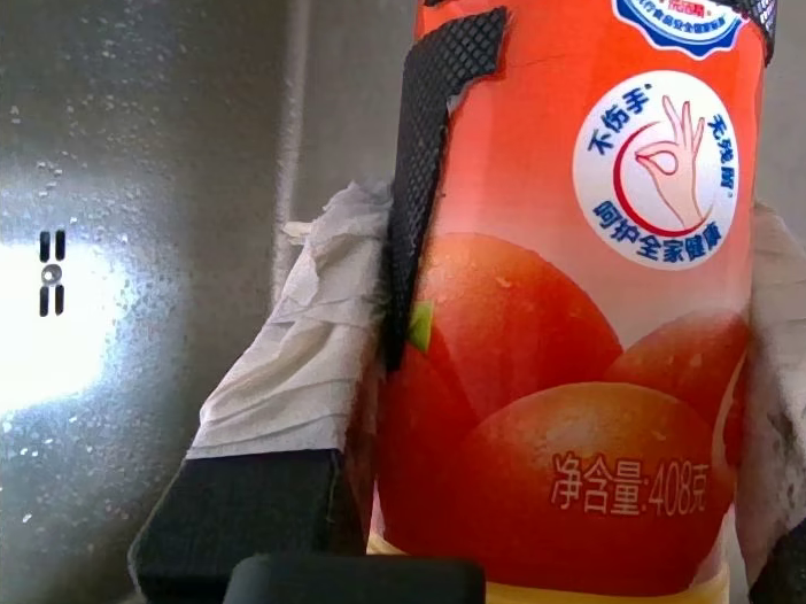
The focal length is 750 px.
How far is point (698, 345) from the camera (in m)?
0.100
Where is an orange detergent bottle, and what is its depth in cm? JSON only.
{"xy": [557, 427], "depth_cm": 9.7}
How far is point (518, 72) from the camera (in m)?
0.100
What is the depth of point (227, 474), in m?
0.083
